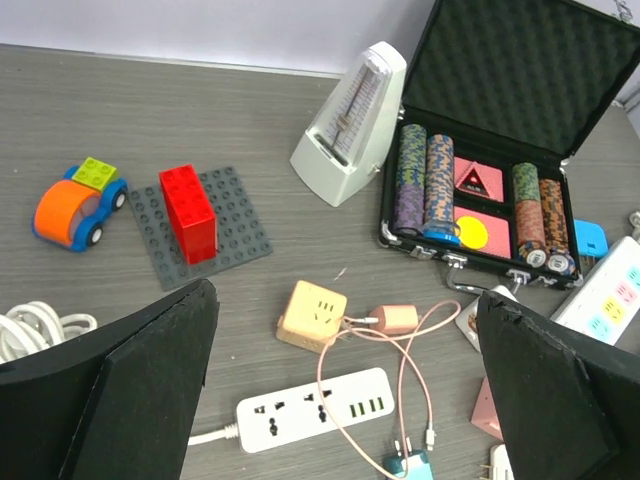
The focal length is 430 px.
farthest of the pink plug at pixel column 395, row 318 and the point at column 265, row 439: The pink plug at pixel column 395, row 318
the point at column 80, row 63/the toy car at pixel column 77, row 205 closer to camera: The toy car at pixel column 77, row 205
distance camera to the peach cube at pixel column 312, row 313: 44.7 cm
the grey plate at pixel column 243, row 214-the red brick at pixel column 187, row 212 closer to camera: The red brick
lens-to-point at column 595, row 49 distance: 56.0 cm
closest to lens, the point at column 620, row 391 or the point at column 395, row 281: The point at column 620, row 391
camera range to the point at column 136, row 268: 48.6 cm
